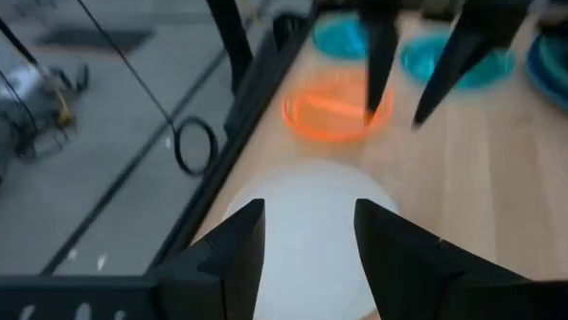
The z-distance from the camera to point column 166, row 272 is 60 mm.
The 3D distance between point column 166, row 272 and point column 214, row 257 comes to 10 mm.
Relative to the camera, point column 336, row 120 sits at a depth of 445 mm.
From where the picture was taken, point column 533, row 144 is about 360 mm away.
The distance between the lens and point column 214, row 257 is 66 mm.
